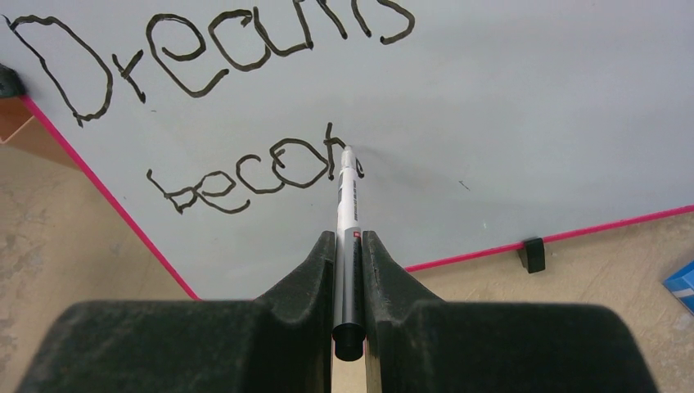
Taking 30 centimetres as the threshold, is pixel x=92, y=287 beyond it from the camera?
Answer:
Yes.
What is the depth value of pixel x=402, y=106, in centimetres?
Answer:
Roughly 20.5 centimetres.
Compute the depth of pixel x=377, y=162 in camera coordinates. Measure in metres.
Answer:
Roughly 0.227 metres.
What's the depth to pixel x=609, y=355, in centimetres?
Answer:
Roughly 3.2 centimetres.
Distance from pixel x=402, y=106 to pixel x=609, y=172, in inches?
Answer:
Roughly 5.8 inches.
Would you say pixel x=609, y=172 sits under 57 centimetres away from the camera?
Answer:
Yes.
